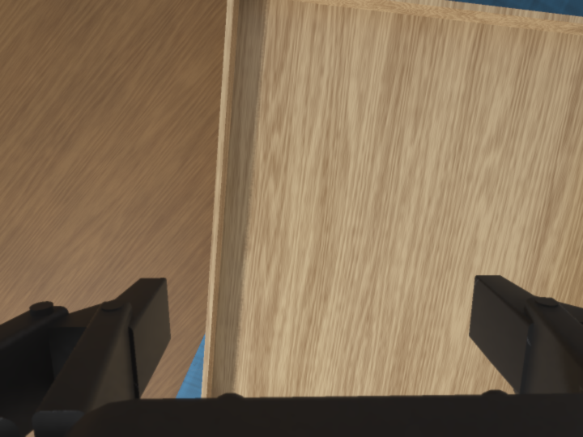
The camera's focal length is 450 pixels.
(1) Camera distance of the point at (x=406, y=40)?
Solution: 28.0 centimetres
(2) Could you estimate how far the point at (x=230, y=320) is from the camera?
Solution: 32.3 centimetres
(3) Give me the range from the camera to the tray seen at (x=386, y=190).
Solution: 30.3 centimetres
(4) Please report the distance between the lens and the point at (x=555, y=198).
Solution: 30.6 centimetres
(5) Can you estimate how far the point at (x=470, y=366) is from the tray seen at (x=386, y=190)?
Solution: 15.2 centimetres
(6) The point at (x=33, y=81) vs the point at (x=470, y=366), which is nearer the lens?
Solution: The point at (x=33, y=81)
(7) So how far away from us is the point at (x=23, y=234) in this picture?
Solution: 31.0 centimetres
